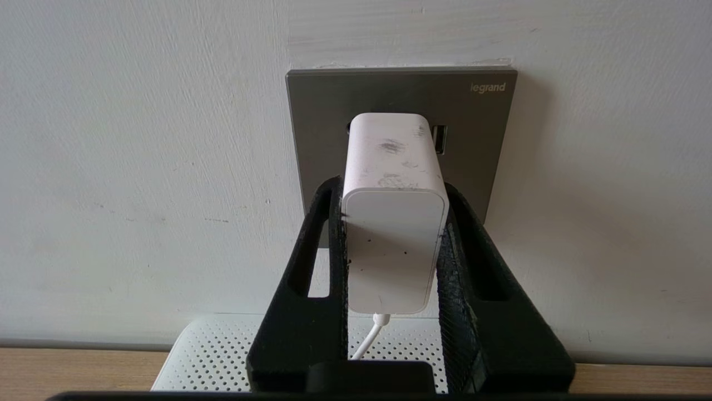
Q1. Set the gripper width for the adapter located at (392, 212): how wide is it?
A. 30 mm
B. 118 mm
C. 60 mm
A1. A.

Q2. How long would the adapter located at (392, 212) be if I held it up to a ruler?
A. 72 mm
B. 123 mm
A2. A.

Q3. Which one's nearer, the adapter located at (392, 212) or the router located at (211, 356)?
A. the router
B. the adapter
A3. B.

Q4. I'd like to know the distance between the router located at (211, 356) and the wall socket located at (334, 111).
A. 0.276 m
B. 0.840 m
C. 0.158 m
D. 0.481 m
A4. C.

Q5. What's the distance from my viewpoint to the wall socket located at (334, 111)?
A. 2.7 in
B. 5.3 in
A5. B.

